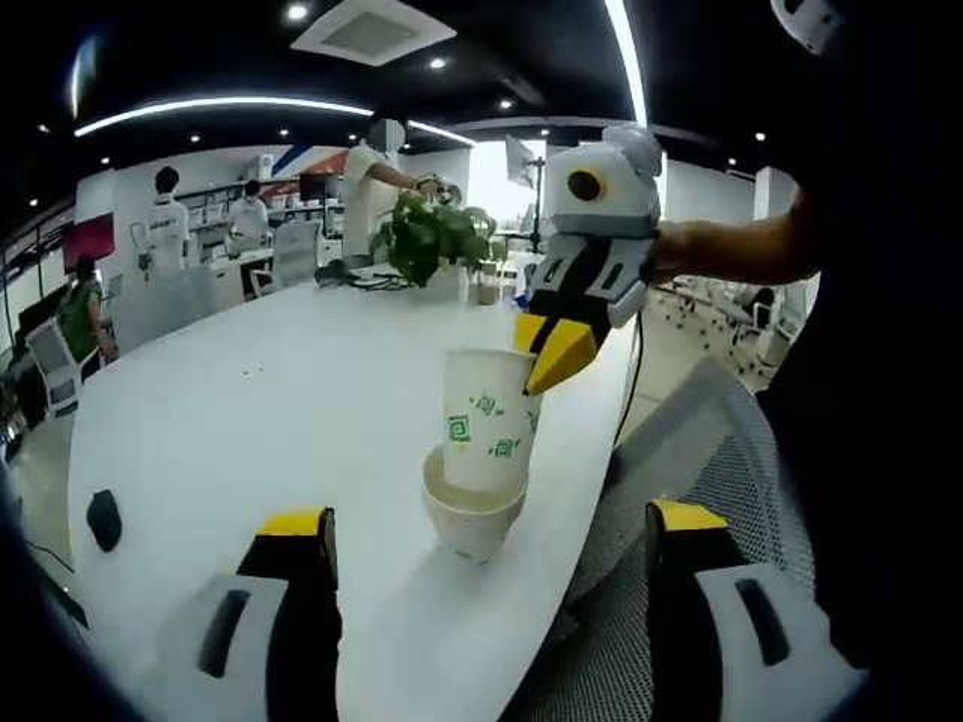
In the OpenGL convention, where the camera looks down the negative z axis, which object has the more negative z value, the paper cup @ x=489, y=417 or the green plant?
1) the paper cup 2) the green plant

2

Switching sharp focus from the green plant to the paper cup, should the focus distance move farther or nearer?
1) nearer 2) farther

1

